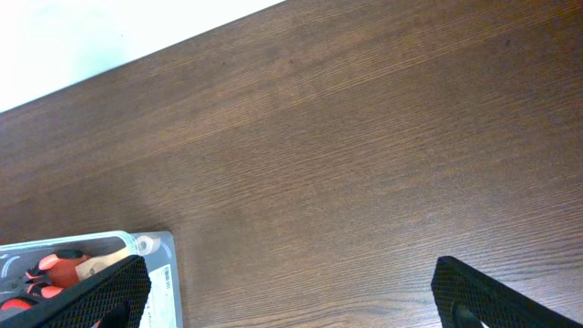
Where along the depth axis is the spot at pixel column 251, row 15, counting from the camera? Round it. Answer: 41cm
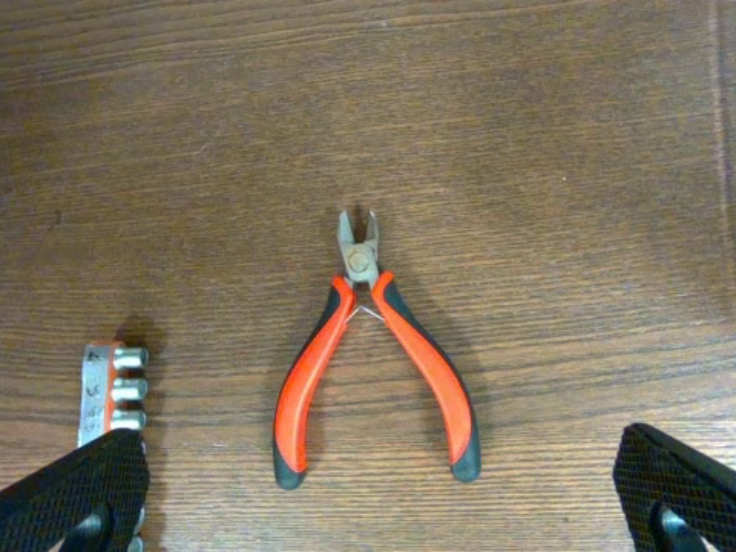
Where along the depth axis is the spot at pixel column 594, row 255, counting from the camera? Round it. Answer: 19cm
